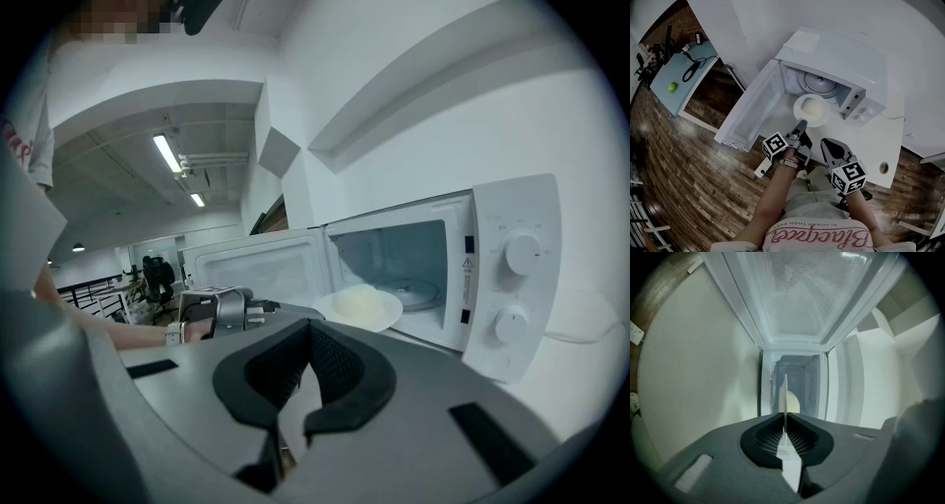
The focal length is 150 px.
Q1. Need the camera-distance difference: the spot at (297, 115) minus the spot at (405, 249). Give it in centimetres. Return JSON.
A1. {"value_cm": 24.7}

Q2. Need the camera-distance difference: the spot at (191, 179) minus the plate near (391, 312). Give it in centimetres. Return JSON.
A2. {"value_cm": 263.8}

Q3. Need the camera-distance difference: the spot at (203, 229) minus the spot at (431, 211). Give it in centimetres. Return JSON.
A3. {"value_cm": 429.4}

Q4. Need the camera-distance difference: the spot at (184, 199) minus the spot at (336, 250). Give it in centimetres. Return JSON.
A4. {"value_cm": 371.8}

Q5. Measure the plate near (391, 312) to the spot at (184, 199), straight line. Give it in centimetres. Return JSON.
A5. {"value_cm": 636.3}

